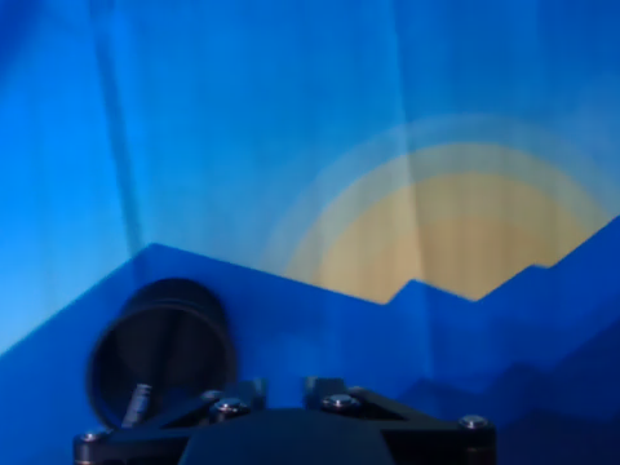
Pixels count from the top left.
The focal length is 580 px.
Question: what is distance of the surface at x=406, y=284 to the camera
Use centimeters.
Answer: 46.9

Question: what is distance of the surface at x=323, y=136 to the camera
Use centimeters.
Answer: 44.5

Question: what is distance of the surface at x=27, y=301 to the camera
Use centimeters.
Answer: 41.7

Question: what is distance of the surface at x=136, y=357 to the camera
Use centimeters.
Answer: 41.9

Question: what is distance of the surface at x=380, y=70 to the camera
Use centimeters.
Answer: 44.9

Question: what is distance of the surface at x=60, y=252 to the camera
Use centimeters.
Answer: 41.8

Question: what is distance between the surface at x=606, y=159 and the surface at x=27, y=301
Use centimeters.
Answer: 46.7

